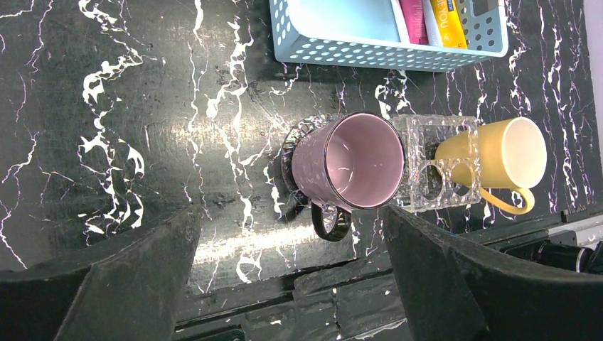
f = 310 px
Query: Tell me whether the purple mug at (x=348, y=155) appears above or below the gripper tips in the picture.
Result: In the picture, the purple mug at (x=348, y=155) is above the gripper tips.
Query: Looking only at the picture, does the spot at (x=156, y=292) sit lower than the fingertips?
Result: Yes.
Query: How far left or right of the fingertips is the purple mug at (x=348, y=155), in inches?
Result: Close to 2.6 inches right.
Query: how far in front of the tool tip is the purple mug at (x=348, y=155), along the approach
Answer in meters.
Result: Around 0.168 meters forward.
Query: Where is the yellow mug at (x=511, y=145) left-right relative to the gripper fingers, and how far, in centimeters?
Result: Close to 24.5 centimeters right.
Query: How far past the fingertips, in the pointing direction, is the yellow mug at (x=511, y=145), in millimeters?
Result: Around 162 millimeters forward.
